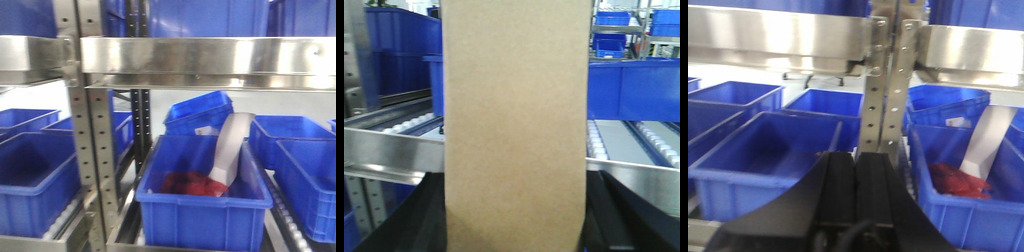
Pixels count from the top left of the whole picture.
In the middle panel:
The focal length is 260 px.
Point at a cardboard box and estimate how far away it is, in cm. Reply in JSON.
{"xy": [515, 120], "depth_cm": 8.6}
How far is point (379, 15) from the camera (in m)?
0.89
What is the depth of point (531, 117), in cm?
8.5
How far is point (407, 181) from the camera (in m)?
0.50
